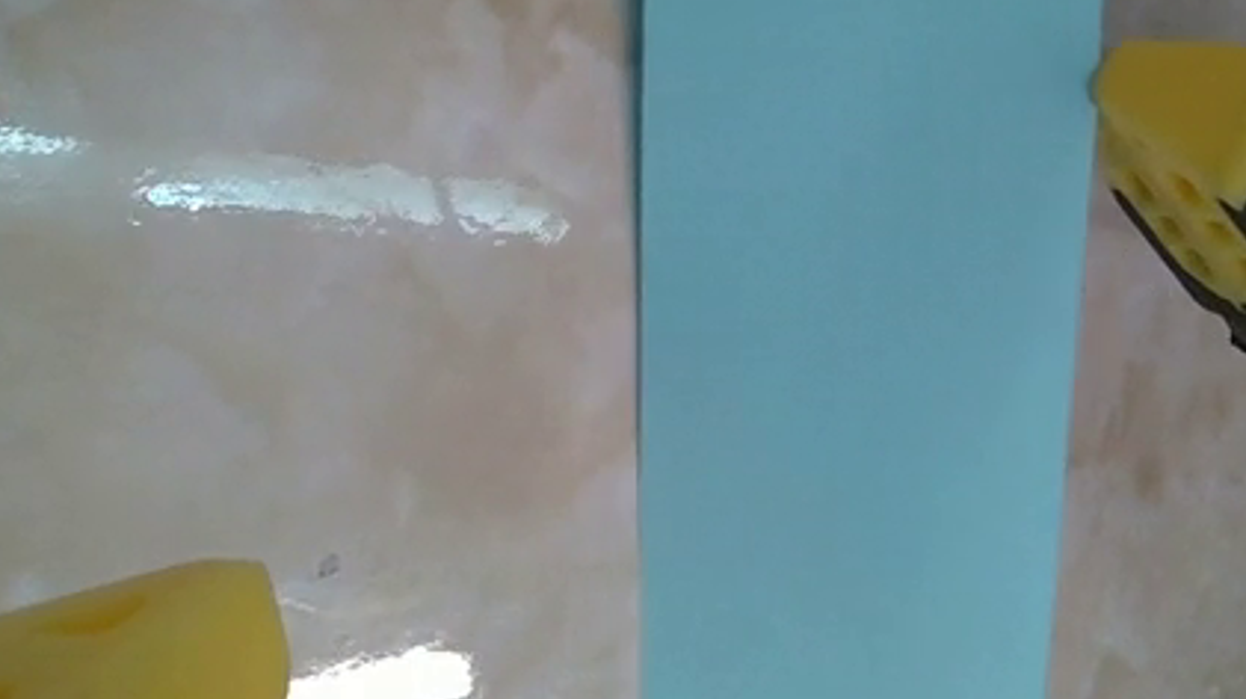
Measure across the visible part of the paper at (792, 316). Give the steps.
True size: about 9.1 cm
Edge pixels: (639, 314), (1074, 321)
Size in pixels = sqrt((1074 - 639)^2 + (321 - 314)^2) = 435 px
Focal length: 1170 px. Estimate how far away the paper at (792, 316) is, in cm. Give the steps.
Distance from the camera = focal length * true size / size in pixels = 1170 * 9.1 / 435 = 24.5 cm
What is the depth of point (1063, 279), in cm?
24.2
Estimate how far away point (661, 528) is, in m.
0.248
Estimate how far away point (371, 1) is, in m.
0.191
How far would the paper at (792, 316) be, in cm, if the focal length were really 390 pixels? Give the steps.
Distance from the camera = focal length * true size / size in pixels = 390 * 9.1 / 435 = 8.2 cm
